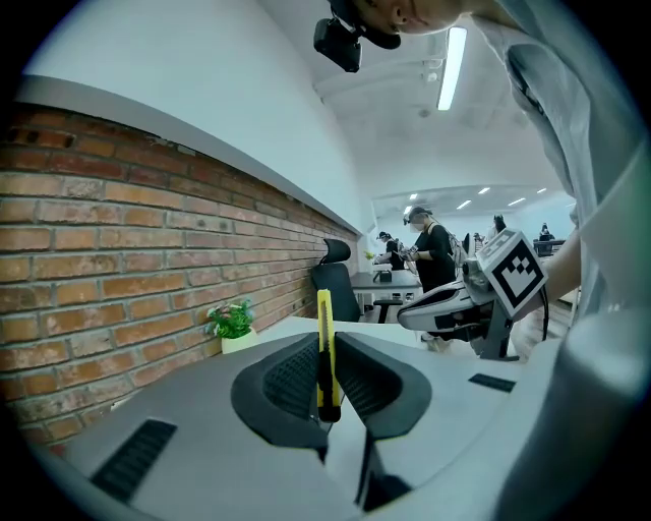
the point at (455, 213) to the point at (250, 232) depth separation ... 9 ft.
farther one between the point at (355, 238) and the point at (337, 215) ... The point at (355, 238).
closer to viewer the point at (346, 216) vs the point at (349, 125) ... The point at (346, 216).
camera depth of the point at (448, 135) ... 7 ft.
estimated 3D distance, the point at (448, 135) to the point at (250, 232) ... 13 ft.
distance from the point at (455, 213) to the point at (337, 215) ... 14 ft.
